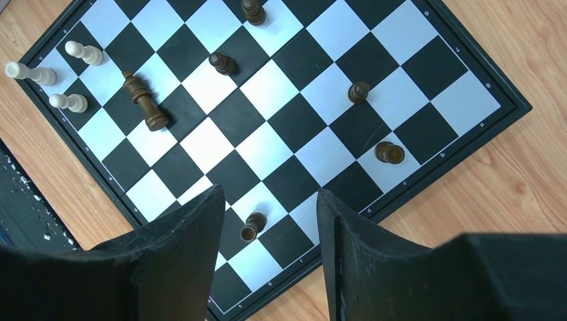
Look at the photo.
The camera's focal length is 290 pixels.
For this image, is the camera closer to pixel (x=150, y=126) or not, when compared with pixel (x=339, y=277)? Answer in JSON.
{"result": false}

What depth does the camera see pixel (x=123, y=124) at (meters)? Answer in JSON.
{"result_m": 0.26}

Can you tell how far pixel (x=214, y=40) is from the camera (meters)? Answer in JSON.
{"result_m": 0.24}

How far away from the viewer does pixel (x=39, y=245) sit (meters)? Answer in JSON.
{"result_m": 0.30}

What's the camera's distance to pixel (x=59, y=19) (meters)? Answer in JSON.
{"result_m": 0.26}

